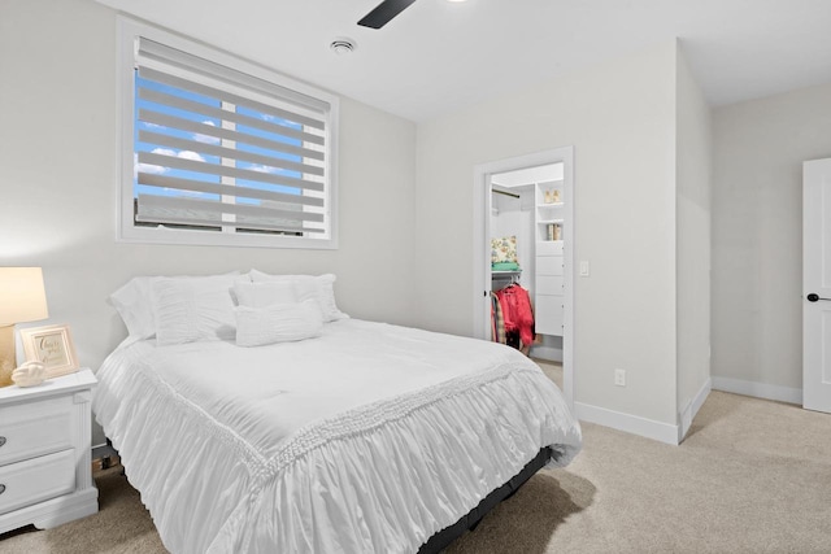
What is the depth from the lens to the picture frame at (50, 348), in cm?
207.1
